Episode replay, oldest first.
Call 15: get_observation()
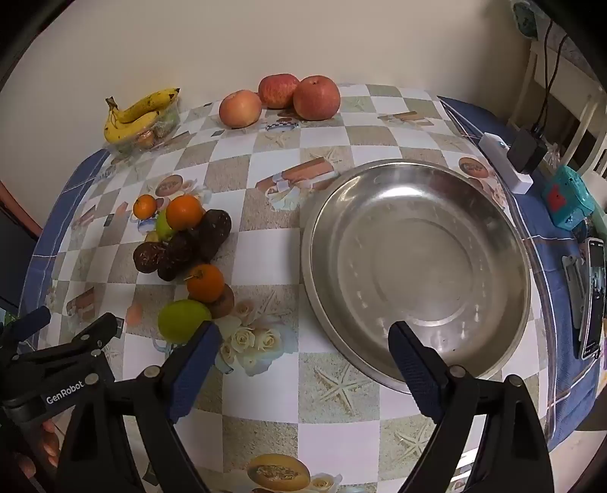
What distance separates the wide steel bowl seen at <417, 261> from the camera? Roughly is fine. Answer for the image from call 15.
Estimated at 21 cm.

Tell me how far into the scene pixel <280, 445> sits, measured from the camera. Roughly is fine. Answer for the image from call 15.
Somewhere near 15 cm.

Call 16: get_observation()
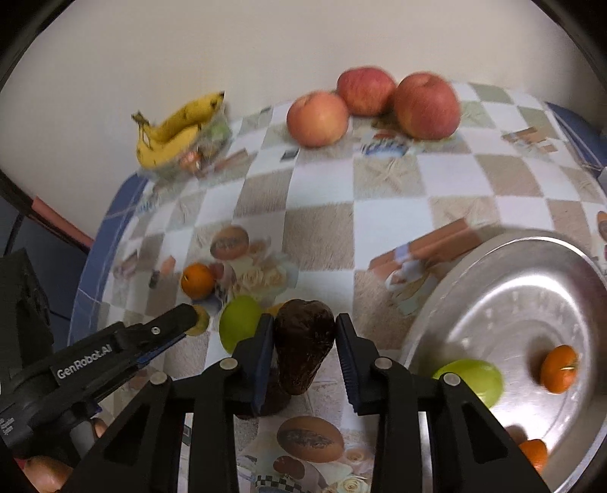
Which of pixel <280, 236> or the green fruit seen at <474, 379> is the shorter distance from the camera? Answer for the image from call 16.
I'd say the green fruit seen at <474, 379>.

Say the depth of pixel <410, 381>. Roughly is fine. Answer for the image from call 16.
I'd estimate 7 cm.

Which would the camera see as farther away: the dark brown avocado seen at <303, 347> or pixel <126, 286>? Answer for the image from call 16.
Pixel <126, 286> is deeper.

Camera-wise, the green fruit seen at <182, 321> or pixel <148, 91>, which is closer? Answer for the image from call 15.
Looks like the green fruit seen at <182, 321>.

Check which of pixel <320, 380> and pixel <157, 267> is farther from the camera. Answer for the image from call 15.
Pixel <157, 267>, by depth.

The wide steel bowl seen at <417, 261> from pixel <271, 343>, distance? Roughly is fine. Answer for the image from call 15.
About 16 cm.

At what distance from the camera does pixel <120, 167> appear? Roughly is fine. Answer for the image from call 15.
It's 37 cm away.

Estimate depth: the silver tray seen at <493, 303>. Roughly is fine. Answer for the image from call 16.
13 cm.

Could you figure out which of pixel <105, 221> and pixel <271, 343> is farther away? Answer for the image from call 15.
The more distant is pixel <105, 221>.

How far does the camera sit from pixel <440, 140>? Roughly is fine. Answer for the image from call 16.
I'd say 20 cm.

